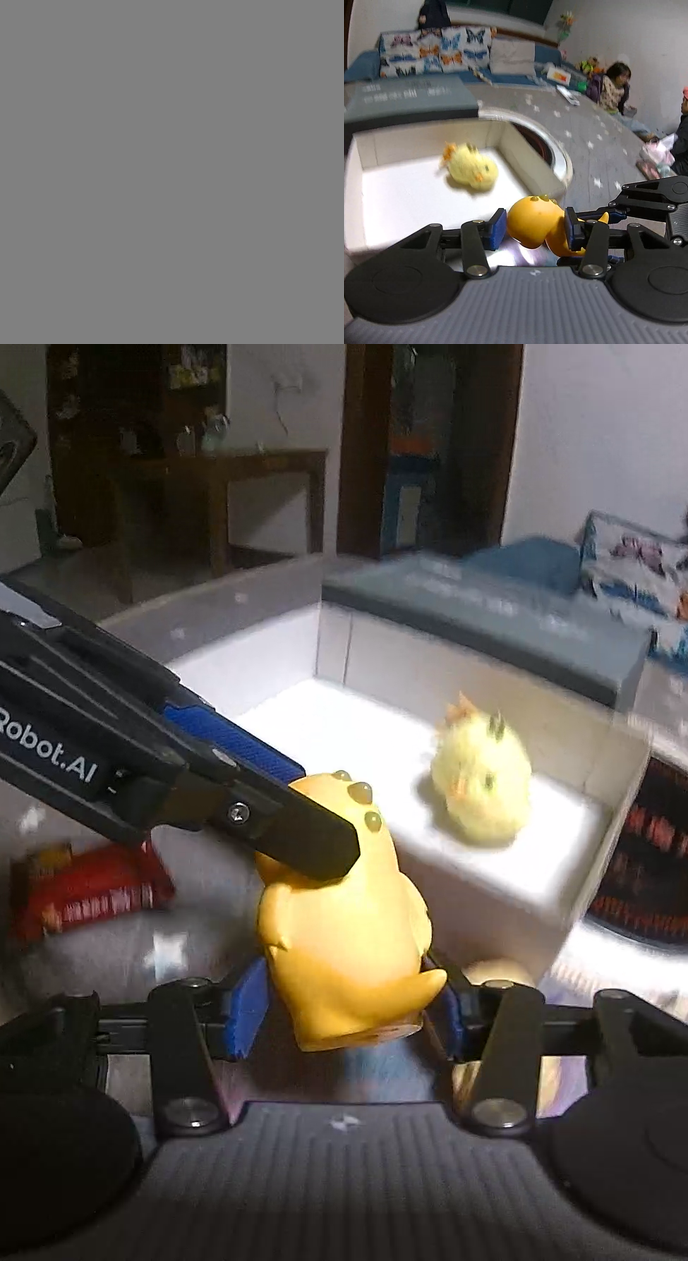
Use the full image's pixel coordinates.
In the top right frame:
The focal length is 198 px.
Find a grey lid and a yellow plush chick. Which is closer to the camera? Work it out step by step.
Grey lid: pixel (407, 103), depth ≈ 29.1 cm
Yellow plush chick: pixel (470, 166), depth ≈ 26.4 cm
Depths: 26.4 < 29.1
Closer to the camera: yellow plush chick
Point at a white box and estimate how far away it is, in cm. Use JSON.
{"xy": [398, 195], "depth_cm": 23.0}
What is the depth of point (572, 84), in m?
2.241
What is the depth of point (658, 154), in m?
0.545
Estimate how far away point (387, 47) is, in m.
1.088
